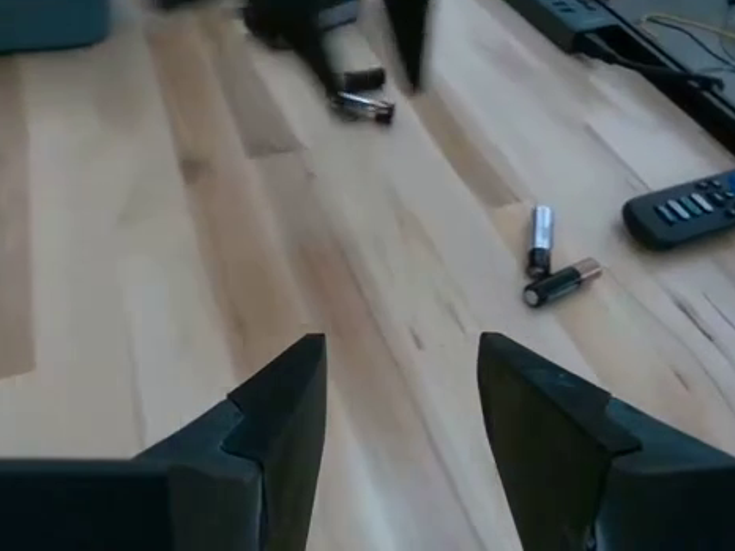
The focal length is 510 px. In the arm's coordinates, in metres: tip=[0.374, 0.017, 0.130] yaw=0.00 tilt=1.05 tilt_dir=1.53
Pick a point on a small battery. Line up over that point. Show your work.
Small battery: pixel (541, 243)
Going straight down, the gripper lands at: (355, 518)
Gap right in the picture ≈ 0.111 m
Gap up in the picture ≈ 0.149 m
Picture right, in the arm's axes = (cos(yaw), sin(yaw)) = (cos(0.00), sin(0.00)) = (1.000, 0.000)
Picture up, in the arm's axes = (-sin(yaw), cos(yaw)) = (0.000, 1.000)
Move = gap right × picture right + gap up × picture up = 0.111 × (1.000, 0.000) + 0.149 × (0.000, 1.000) = (0.111, 0.149) m
Target = tip + move = (0.374, 0.017) + (0.111, 0.149) = (0.485, 0.166) m
Length of the move = √(0.111² + 0.149²) = 0.186 m
Lined up before moving (within 0.02 m)? 0.186 ≥ 0.02, so no
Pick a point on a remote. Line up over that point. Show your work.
Remote: pixel (693, 210)
Going straight down, the gripper lands at: (355, 518)
Gap right in the picture ≈ 0.213 m
Gap up in the picture ≈ 0.176 m
Picture right, in the arm's axes = (cos(yaw), sin(yaw)) = (cos(0.00), sin(0.00)) = (1.000, 0.000)
Picture up, in the arm's axes = (-sin(yaw), cos(yaw)) = (0.000, 1.000)
Move = gap right × picture right + gap up × picture up = 0.213 × (1.000, 0.000) + 0.176 × (0.000, 1.000) = (0.213, 0.176) m
Target = tip + move = (0.374, 0.017) + (0.213, 0.176) = (0.587, 0.193) m
Length of the move = √(0.213² + 0.176²) = 0.276 m
Lined up before moving (within 0.02 m)? 0.276 ≥ 0.02, so no
